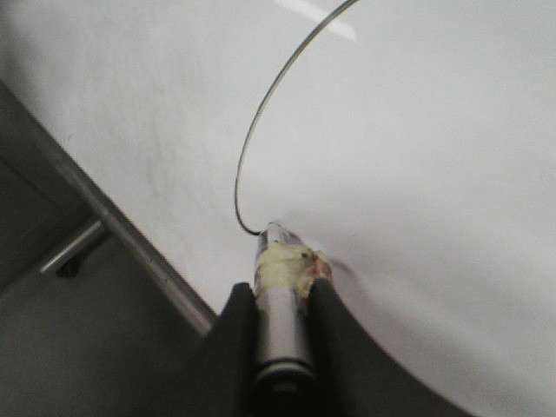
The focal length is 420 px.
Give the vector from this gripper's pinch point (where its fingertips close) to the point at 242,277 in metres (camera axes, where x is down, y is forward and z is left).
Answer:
(0.012, 0.120, 0.022)

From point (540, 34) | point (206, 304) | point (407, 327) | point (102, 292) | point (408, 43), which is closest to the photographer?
point (540, 34)

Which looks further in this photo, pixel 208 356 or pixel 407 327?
pixel 407 327

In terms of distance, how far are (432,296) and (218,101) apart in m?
0.14

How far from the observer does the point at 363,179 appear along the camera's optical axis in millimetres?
178

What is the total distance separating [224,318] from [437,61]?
0.384ft

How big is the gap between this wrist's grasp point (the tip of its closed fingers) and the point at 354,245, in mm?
77

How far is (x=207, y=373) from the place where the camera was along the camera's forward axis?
2.85 inches

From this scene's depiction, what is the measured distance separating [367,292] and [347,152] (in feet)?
0.20

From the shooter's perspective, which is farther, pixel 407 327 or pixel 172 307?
pixel 172 307

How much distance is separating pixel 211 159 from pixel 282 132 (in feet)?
0.18

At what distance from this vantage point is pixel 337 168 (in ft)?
0.61

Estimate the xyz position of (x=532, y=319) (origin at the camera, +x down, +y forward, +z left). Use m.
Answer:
(0.041, 0.147, -0.086)

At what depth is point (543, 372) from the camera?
148 millimetres

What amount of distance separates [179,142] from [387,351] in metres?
0.16

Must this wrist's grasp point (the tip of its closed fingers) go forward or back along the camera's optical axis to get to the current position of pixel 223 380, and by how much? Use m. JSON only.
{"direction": "back", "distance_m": 0.047}

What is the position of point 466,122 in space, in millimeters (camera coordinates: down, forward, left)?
(-27, 149, -64)

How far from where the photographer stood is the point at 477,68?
0.14 meters

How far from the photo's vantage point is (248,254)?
23.0cm

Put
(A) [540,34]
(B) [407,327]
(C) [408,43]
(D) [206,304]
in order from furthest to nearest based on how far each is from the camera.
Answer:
1. (D) [206,304]
2. (B) [407,327]
3. (C) [408,43]
4. (A) [540,34]

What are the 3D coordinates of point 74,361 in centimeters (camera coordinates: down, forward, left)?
(47.2, 124.8, 60.2)

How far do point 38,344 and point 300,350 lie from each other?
4.863 ft

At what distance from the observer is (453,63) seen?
148 mm

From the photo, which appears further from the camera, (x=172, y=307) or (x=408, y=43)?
(x=172, y=307)

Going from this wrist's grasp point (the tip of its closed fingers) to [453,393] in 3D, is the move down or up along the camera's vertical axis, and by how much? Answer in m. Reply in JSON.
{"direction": "down", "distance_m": 0.045}

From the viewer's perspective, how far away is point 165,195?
27.0cm

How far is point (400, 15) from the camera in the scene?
15.7 centimetres
